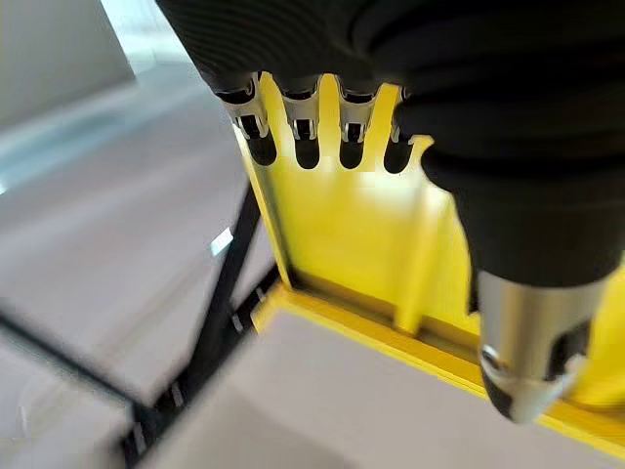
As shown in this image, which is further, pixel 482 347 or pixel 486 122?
pixel 482 347

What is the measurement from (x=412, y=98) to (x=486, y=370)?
0.271 feet

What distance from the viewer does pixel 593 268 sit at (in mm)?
61

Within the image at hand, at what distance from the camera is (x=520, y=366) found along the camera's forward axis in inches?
3.32

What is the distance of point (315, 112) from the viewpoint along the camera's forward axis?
5.98 inches

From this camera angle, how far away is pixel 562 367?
0.081 m

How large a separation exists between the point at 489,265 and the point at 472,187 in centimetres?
2.2

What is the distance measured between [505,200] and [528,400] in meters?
0.070

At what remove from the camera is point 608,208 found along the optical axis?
0.053m

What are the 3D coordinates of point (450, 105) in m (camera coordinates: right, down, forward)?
(0.023, -0.026, 0.054)

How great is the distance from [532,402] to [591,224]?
64mm

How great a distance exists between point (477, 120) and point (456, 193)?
0.051 feet

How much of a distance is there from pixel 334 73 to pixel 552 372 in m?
0.101

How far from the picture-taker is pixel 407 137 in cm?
16.2

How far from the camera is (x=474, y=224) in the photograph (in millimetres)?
67

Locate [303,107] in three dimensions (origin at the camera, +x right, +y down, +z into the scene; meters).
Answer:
(-0.008, -0.067, 0.143)

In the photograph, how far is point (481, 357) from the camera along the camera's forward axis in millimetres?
95

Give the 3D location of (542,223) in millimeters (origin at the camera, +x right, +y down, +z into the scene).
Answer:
(42, -5, 58)

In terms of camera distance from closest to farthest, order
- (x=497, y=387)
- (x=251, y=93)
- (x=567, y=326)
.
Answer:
(x=567, y=326) < (x=497, y=387) < (x=251, y=93)

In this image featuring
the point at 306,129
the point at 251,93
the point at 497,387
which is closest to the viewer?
the point at 497,387

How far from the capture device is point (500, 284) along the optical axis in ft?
0.237

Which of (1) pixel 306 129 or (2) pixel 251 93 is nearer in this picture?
(2) pixel 251 93

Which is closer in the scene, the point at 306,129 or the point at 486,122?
the point at 486,122
